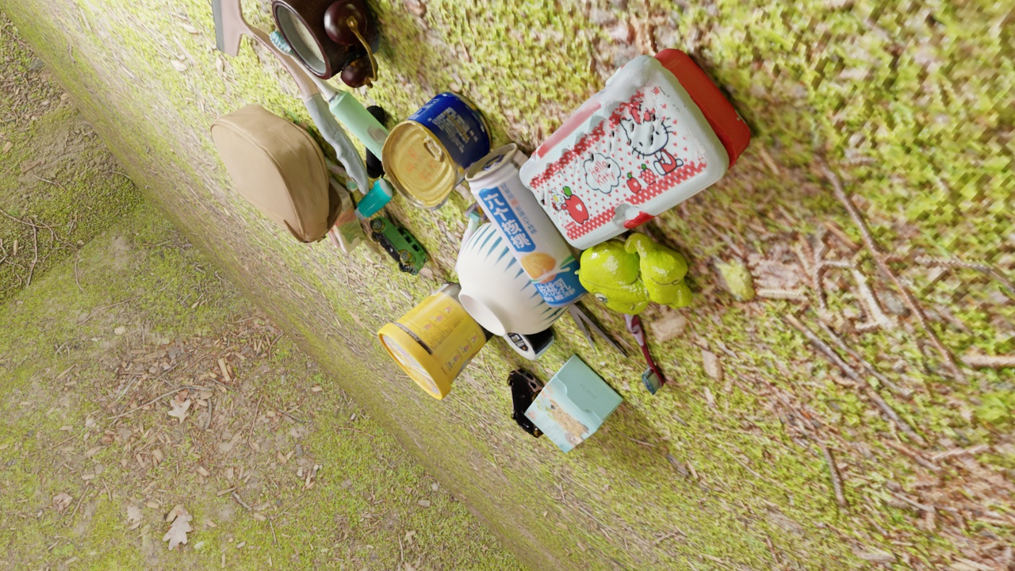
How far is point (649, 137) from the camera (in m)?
0.446
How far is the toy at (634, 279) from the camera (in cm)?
55.7
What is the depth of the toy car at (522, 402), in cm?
100.7
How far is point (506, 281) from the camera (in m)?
0.657
